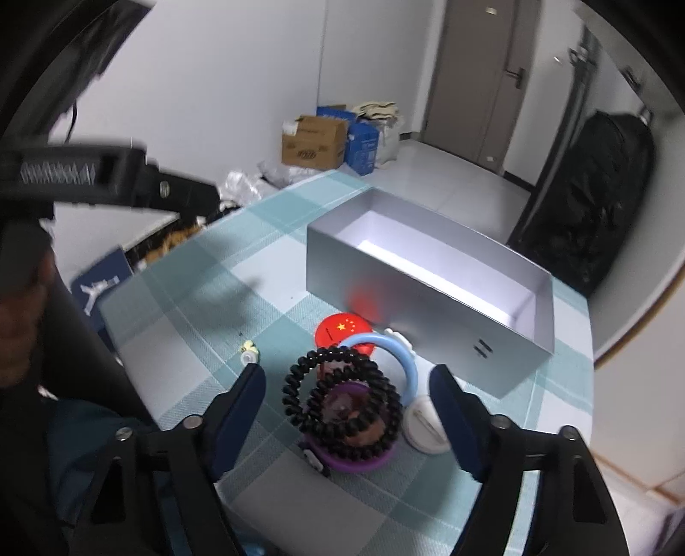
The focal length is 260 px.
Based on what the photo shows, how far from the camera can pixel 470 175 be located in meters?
1.756

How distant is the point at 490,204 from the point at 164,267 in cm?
171.8

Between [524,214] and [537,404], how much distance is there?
3.260ft

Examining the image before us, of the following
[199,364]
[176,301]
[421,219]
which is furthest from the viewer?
[421,219]

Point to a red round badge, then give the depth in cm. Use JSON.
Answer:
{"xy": [338, 332], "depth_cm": 18.5}

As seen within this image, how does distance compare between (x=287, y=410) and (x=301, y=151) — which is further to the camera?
(x=301, y=151)

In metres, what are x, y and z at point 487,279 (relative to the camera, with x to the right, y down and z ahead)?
(0.127, -0.017, 0.217)

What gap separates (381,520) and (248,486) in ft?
0.249

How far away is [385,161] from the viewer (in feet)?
4.939

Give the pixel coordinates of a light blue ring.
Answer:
(400, 353)

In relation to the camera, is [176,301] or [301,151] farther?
[301,151]

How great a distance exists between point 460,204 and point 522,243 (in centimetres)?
92.8

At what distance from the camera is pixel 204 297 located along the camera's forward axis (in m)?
0.197

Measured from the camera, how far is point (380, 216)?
0.245 metres

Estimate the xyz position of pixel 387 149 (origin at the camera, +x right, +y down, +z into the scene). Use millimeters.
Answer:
(239, -903, 1427)

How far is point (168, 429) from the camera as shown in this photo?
0.401 ft

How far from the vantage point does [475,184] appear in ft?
5.351

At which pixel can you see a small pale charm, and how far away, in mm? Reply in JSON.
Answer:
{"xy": [249, 353], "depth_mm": 162}

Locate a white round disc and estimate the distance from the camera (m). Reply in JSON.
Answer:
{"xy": [424, 421], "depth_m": 0.150}

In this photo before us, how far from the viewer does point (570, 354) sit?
195 millimetres

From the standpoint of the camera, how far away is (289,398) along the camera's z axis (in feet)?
0.391

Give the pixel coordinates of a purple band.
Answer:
(355, 464)
